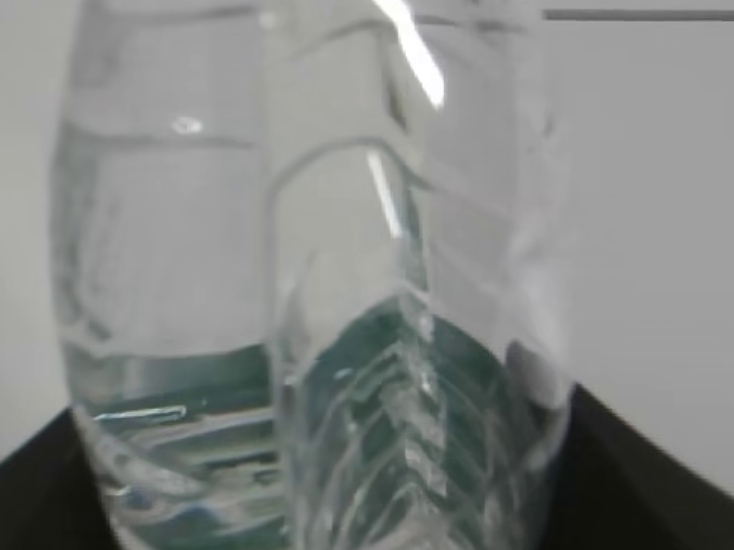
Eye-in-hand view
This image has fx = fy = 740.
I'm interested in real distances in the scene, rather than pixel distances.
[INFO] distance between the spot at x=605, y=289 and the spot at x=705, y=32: 0.151 meters
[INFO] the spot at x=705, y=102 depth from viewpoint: 0.386 meters
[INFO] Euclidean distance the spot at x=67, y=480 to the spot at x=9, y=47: 0.217 meters
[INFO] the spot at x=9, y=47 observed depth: 0.252 meters
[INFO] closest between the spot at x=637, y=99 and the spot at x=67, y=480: The spot at x=67, y=480
